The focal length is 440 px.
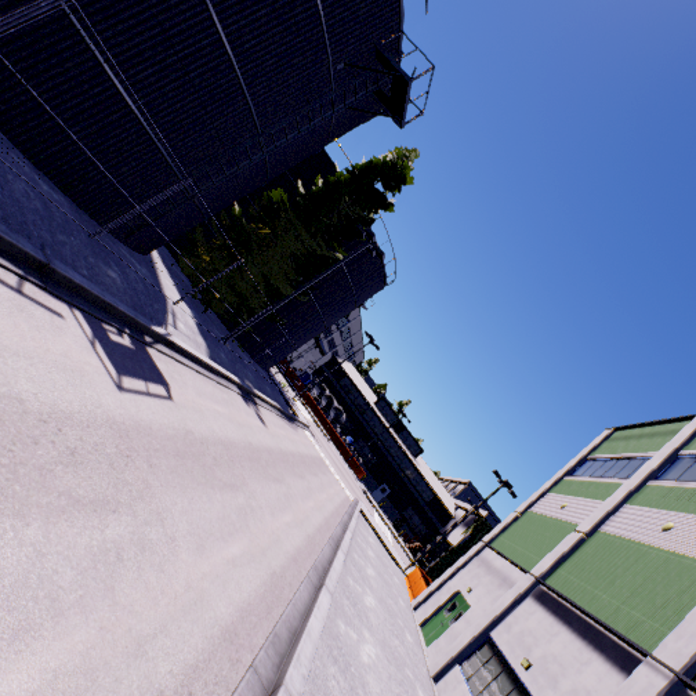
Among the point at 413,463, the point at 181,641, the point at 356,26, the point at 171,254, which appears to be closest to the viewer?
the point at 181,641

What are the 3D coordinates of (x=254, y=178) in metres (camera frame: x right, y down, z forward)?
(-3.75, -6.90, 17.54)

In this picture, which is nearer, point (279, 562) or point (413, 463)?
point (279, 562)

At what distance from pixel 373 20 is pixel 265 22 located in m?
3.93

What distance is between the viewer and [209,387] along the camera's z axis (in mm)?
14444

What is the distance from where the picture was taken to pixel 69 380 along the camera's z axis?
6.51 metres

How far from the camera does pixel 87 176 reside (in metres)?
11.8

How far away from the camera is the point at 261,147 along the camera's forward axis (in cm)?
1498

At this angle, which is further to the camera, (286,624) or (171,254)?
(171,254)

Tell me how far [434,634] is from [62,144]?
2281cm

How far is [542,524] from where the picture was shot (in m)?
21.6

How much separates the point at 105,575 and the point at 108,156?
11769 millimetres

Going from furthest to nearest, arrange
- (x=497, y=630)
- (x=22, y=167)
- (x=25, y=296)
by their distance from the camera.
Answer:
(x=497, y=630) > (x=22, y=167) > (x=25, y=296)

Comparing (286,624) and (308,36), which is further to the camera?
(308,36)

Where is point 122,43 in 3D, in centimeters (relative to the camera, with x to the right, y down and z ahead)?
(-564, -765, 1070)

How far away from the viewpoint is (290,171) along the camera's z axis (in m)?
28.9

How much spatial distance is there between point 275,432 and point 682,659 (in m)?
15.8

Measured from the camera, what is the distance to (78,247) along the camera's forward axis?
36.0 ft

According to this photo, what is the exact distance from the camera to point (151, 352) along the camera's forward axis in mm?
11018

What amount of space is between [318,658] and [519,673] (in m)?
7.55

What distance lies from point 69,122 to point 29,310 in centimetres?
743

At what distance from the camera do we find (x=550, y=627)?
14.0m

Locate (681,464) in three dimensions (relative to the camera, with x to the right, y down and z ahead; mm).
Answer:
(12834, 4425, 16856)
